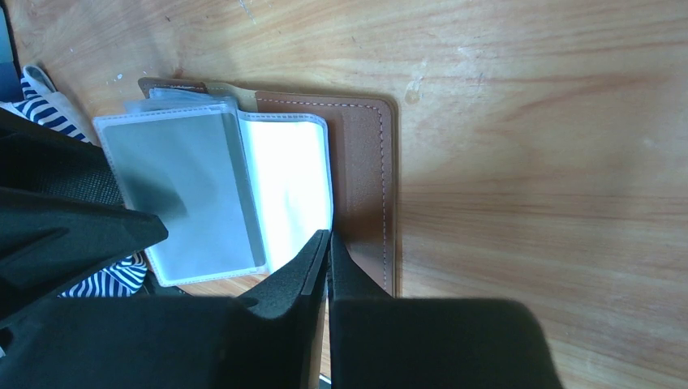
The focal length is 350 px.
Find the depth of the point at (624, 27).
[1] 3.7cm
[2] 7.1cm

2

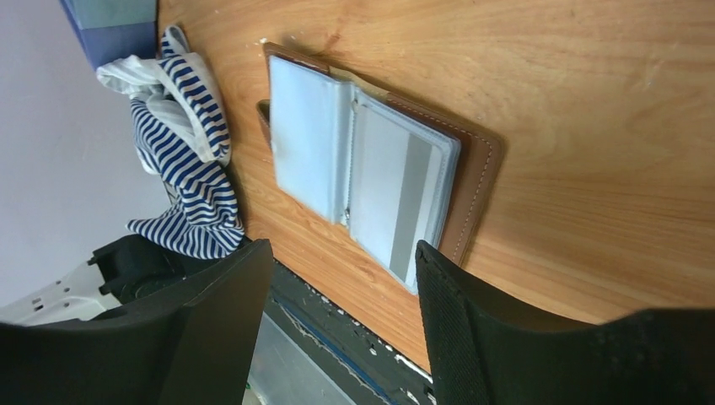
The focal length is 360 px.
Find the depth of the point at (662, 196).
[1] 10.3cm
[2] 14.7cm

1

